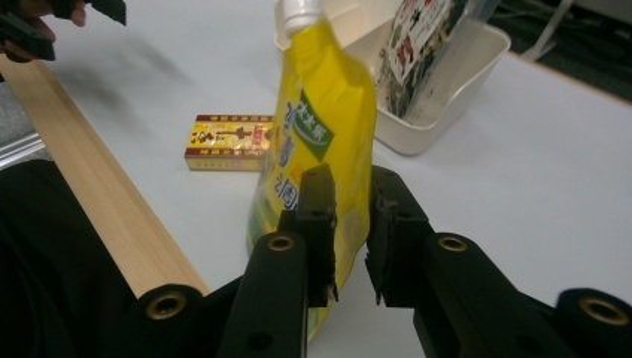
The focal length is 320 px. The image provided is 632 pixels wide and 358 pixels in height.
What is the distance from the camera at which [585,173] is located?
0.337 meters

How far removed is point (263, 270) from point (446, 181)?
303 mm

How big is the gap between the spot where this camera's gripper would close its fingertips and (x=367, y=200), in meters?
0.021

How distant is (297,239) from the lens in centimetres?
7.3

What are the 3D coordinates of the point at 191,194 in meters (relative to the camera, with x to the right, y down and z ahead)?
(-0.121, 0.015, 0.318)

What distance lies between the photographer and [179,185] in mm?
324

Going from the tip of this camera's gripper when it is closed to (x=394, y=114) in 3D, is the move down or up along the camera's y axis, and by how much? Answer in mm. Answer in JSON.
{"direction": "up", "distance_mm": 74}

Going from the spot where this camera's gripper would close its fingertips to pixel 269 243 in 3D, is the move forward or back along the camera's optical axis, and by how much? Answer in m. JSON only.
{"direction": "back", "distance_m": 0.040}

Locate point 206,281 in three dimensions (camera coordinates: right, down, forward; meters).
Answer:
(-0.090, 0.084, 0.268)

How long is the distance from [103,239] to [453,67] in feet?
1.145

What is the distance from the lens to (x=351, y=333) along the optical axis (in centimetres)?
24.4

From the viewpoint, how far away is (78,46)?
1.520 ft

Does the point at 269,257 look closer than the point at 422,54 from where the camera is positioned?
Yes

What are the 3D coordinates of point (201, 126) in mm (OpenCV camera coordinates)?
(-119, -56, 340)

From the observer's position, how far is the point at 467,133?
1.212ft

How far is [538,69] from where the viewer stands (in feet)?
1.456

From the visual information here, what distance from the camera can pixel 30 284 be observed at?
284mm

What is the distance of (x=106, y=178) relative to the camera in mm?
343

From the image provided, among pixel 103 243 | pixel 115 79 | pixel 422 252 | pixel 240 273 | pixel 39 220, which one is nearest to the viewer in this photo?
pixel 422 252

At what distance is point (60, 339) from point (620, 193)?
0.533 m

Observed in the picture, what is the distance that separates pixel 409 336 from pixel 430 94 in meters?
0.200

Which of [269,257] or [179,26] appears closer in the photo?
[269,257]

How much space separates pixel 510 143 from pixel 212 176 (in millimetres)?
328

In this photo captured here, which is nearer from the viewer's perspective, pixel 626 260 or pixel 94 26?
pixel 626 260

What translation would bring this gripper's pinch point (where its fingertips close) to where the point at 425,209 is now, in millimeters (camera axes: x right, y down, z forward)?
(97, 20, 196)

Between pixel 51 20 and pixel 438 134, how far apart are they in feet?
1.990

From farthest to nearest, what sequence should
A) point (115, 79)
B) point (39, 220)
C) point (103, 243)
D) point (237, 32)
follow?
point (237, 32)
point (115, 79)
point (39, 220)
point (103, 243)
